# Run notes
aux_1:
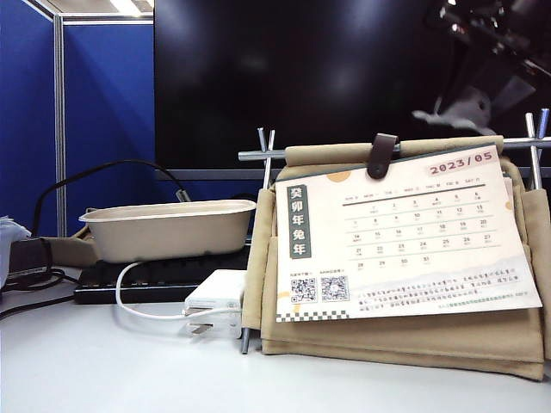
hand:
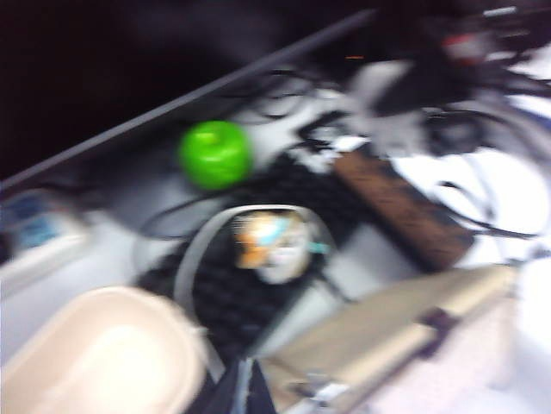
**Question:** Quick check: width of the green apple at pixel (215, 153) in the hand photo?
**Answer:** Around 83 millimetres across.

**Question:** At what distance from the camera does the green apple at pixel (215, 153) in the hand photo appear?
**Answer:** Looks like 433 millimetres.

